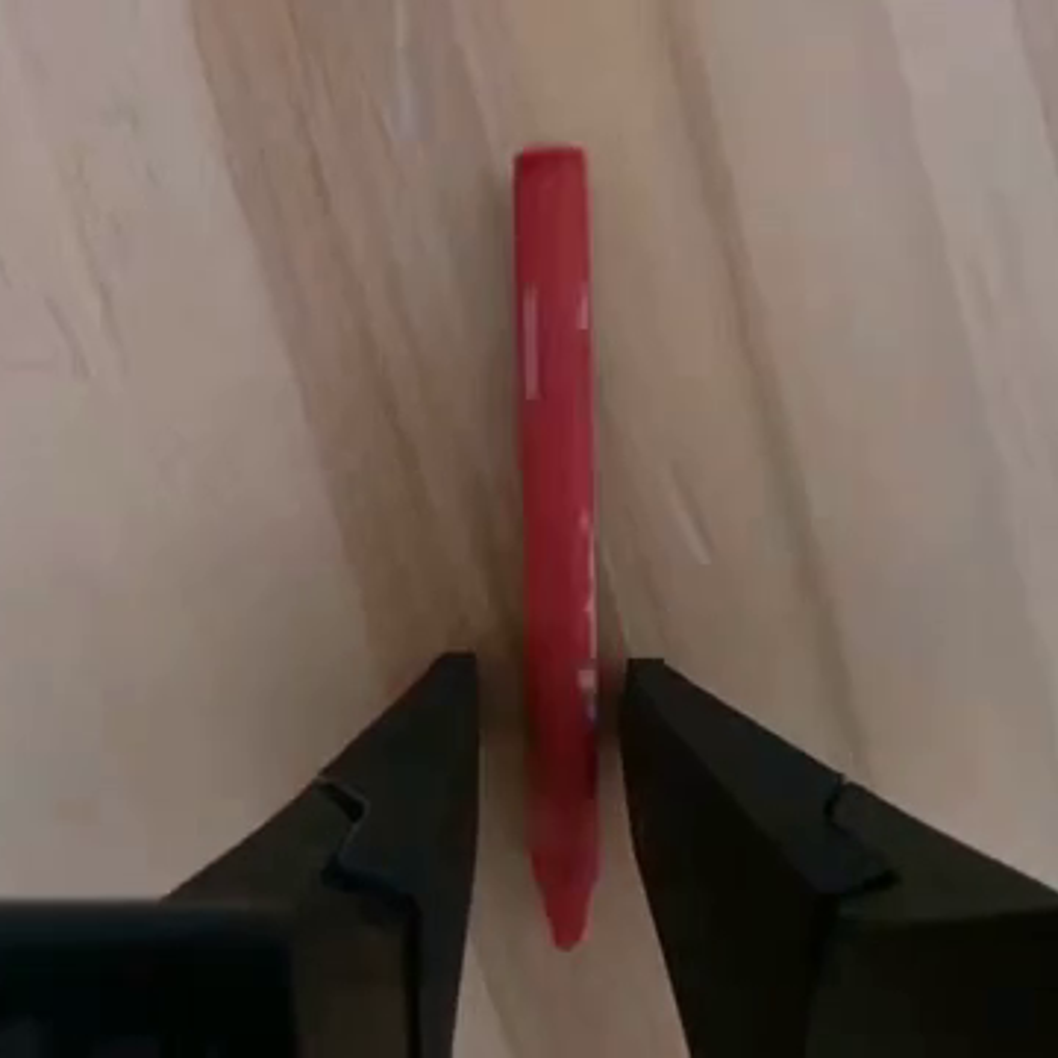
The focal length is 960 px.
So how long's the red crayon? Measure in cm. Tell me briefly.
Looks like 8.3 cm.
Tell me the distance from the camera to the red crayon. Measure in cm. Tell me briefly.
About 9.6 cm from the camera.
